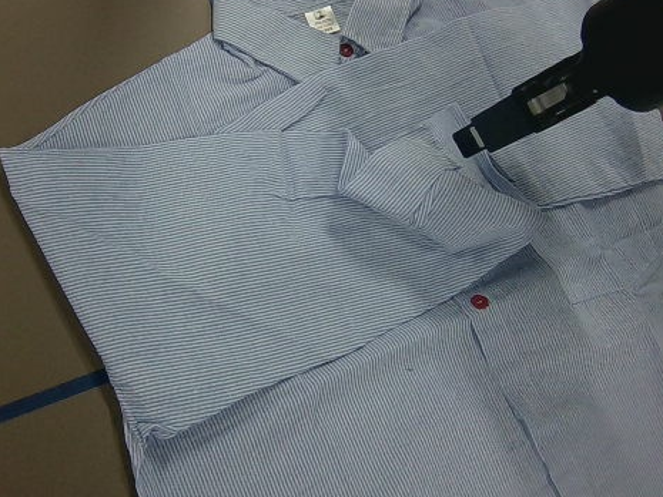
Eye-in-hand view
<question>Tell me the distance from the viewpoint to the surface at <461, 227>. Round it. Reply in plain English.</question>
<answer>It's about 0.50m away.</answer>
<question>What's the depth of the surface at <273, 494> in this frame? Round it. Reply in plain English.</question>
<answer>That's 0.45m.</answer>
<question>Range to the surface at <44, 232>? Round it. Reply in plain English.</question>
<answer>Approximately 0.45m.</answer>
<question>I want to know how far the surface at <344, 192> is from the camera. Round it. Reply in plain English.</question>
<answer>Looks like 0.50m.</answer>
